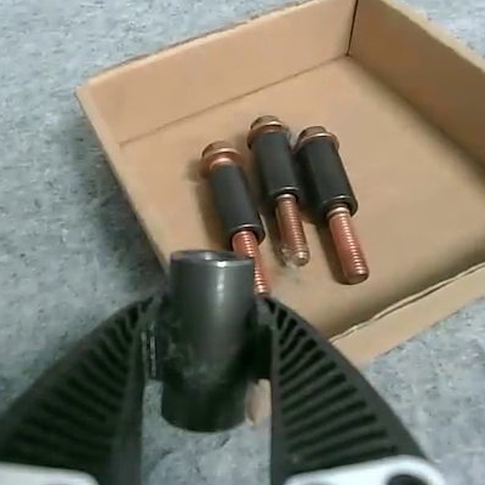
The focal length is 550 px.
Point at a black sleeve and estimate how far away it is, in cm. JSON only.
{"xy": [204, 329], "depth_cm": 10.8}
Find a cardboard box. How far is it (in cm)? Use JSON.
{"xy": [466, 112], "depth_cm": 24.4}
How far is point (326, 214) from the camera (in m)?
0.223
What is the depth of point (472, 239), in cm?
22.0
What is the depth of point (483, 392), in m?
0.181
